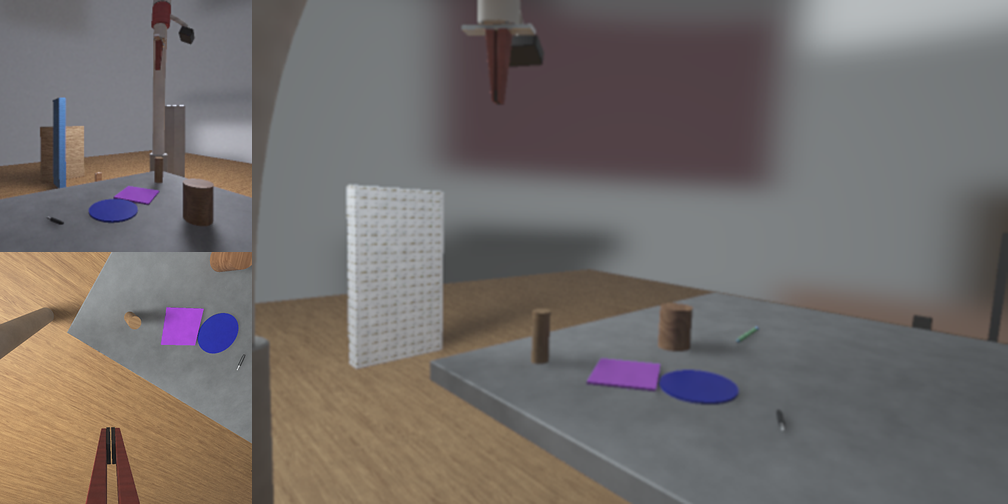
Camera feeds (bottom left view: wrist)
The plug seen at (241,361) and the tile seen at (181,326) are 8.1 inches apart.
Of the coaster seen at (218,332) and the cylinder seen at (132,320), the one sitting further away is the coaster.
Of the plug seen at (241,361) and pixel (20,280), the one nearer the lens is the plug seen at (241,361).
